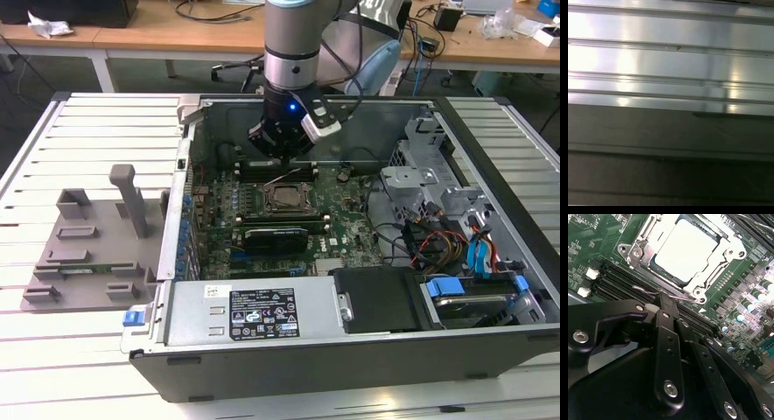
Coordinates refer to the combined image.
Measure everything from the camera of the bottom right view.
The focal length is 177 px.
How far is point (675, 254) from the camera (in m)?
0.158
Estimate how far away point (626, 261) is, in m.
0.166
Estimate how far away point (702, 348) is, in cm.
9.8
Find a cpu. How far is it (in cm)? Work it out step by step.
Position in the image: (688, 248)
Edges: (672, 274), (700, 230)
Apparent size = √((700 - 672)² + (274 - 230)²) = 52 px
True size ≈ 4.4 cm
Depth = focal length · true size / apparent size = 177 · 4.4 / 52 = 15.0 cm
